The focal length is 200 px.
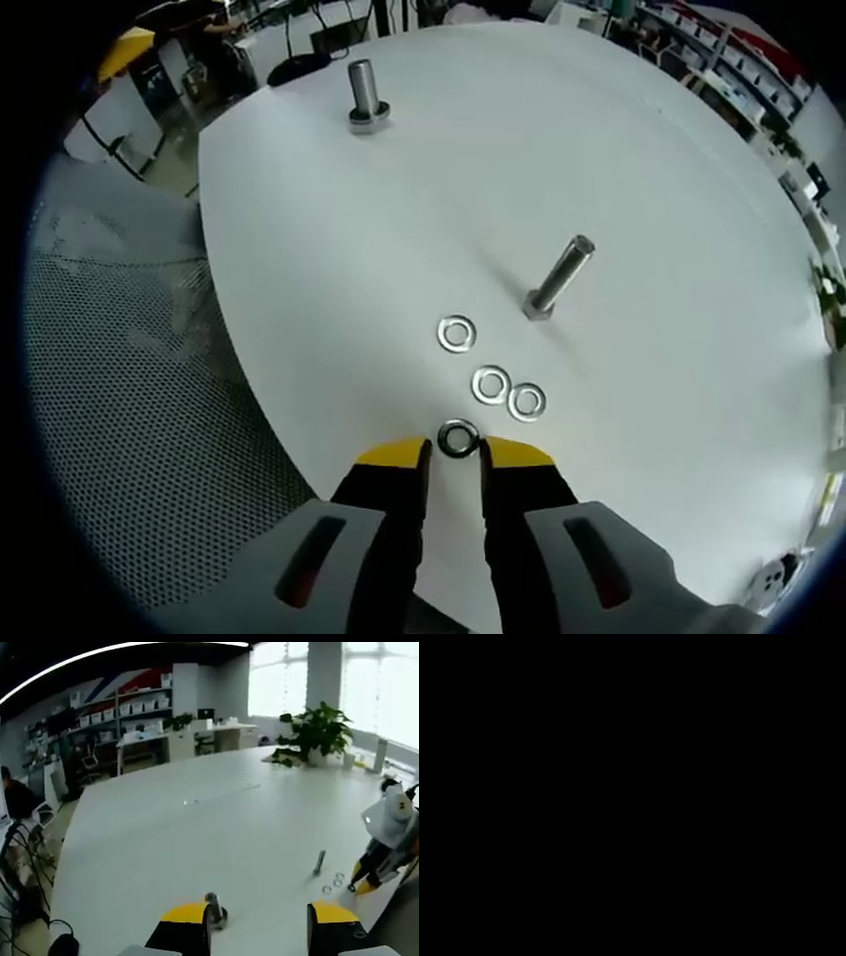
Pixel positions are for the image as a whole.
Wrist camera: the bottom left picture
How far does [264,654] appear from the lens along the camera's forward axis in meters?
3.248

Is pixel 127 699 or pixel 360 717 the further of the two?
pixel 127 699

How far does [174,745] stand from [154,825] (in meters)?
2.605

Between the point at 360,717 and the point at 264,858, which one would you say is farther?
the point at 360,717

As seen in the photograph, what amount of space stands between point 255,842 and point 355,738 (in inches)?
99.41

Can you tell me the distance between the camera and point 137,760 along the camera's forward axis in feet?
14.993

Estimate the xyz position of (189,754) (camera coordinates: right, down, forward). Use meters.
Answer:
(-0.337, -0.709, 3.098)

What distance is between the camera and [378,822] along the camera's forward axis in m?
0.186

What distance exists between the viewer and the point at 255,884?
1.079 ft

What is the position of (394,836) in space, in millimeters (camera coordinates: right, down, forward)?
(233, 44, 166)

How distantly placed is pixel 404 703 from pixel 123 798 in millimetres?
2819

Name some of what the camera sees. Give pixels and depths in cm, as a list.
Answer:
- white table (225,833): 48.6 cm

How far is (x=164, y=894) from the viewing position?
33.2cm

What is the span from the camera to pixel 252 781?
2.610 ft

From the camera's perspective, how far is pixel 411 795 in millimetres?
159

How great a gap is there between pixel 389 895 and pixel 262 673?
14.267ft

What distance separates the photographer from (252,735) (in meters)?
3.368

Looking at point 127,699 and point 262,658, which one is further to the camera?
point 127,699
